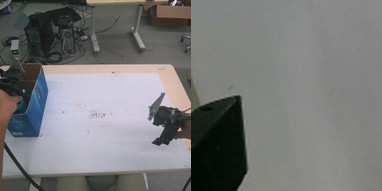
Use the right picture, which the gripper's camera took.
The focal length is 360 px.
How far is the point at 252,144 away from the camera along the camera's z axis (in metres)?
0.203

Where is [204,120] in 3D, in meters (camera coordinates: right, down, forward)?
(-0.019, 0.006, 0.090)

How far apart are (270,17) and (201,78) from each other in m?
0.051

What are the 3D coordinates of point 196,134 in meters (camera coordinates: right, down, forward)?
(-0.019, 0.009, 0.083)

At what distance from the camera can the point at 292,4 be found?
19.2 cm

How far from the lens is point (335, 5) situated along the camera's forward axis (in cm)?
18.7

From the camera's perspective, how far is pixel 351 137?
7.56 inches

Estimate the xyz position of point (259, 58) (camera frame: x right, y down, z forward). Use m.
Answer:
(-0.014, -0.020, 0.198)

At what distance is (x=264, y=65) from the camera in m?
0.198

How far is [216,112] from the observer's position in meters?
0.095

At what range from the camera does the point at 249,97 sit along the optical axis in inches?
7.91

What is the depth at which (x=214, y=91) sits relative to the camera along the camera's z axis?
0.204 metres

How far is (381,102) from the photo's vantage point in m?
0.187
